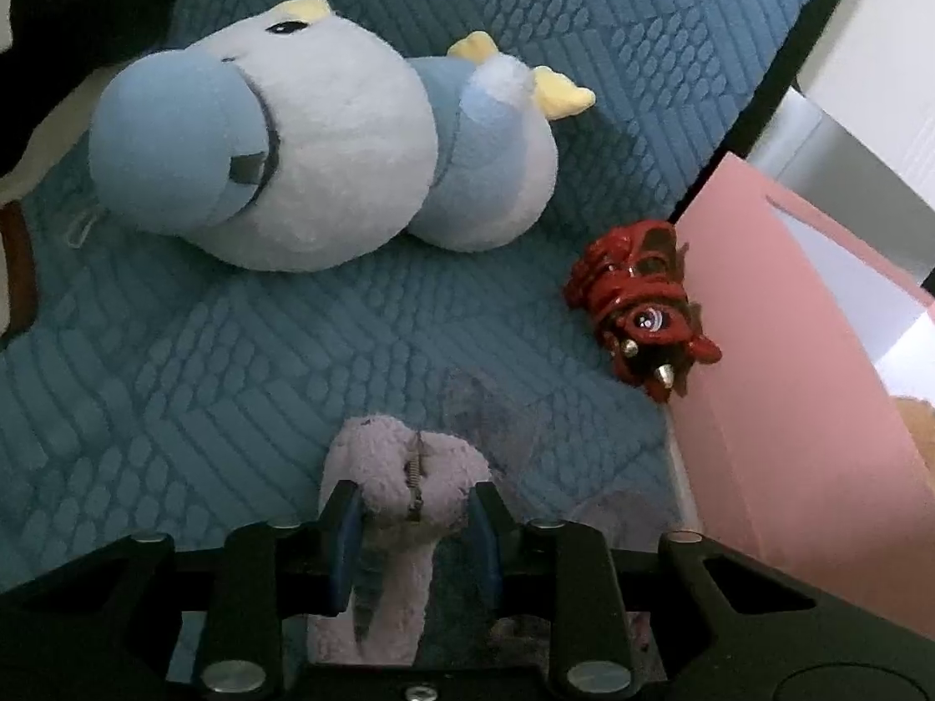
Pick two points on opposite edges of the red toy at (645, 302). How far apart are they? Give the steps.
Real span ~ 9.4 cm
Endpoints: (601, 235), (691, 371)
Span in the image = sqrt((691 - 601)**2 + (371 - 235)**2) = 163 px
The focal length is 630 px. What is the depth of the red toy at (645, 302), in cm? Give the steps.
Distance from the camera = focal length * real span / span in the image = 630 * 9.4 / 163 = 36.3 cm
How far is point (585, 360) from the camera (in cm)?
34.9
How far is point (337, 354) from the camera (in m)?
0.282
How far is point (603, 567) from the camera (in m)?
0.087
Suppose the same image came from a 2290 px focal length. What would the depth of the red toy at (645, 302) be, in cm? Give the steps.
Distance from the camera = focal length * real span / span in the image = 2290 * 9.4 / 163 = 132.1 cm
